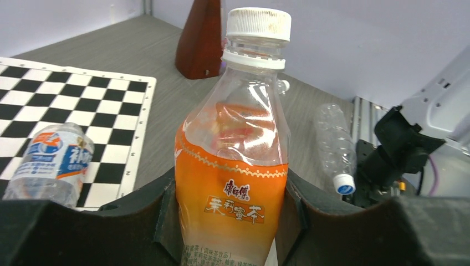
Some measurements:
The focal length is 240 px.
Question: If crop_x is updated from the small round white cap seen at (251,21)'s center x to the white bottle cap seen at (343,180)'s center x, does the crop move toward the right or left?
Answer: right

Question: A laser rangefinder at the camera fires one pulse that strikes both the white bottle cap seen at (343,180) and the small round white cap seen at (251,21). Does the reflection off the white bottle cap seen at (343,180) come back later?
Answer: yes

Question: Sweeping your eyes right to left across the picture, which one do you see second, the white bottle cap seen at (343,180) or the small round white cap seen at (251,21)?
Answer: the small round white cap

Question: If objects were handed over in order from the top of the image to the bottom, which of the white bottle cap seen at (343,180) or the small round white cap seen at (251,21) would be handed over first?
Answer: the small round white cap

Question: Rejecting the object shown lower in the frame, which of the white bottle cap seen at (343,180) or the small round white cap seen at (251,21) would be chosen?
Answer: the small round white cap

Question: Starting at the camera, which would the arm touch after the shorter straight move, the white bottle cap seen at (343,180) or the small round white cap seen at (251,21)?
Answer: the small round white cap

